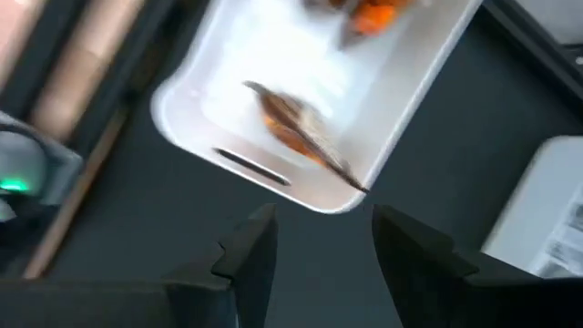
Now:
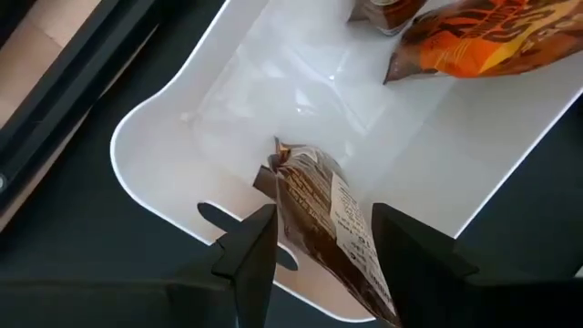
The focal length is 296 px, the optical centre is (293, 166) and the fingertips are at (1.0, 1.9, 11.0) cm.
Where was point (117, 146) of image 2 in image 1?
[153, 112]
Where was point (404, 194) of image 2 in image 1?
[368, 127]
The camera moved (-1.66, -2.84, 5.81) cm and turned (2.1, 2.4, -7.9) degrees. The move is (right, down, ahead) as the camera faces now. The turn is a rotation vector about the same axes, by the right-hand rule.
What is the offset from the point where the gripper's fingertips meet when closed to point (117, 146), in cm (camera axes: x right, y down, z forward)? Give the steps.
Same point in image 1: (153, 112)
Lens distortion: small
Without the rotation = (153, 112) rotated by (-2.1, -2.4, 7.9) degrees = (147, 102)
Shift in y = 102 - 146 = -44 px
Pixels from centre = 102 - 166 = -64 px
Depth = (focal length * move down - pixels from centre * move ahead) / shift = (296 * (-2.84) - (-64) * 5.81) / (-44) = (-840.64 - (-371.84)) / (-44) = -468.8 / (-44) = 10.7 cm
Right of the camera ≈ -6.5 cm
Down from the camera ≈ -0.8 cm
From the fingertips = (right, down, depth) - fingertips = (-6.5, -0.8, 10.7) - (1.0, 1.9, 11.0) = (-7.5, -2.7, -0.3) cm
Between the fingers? no
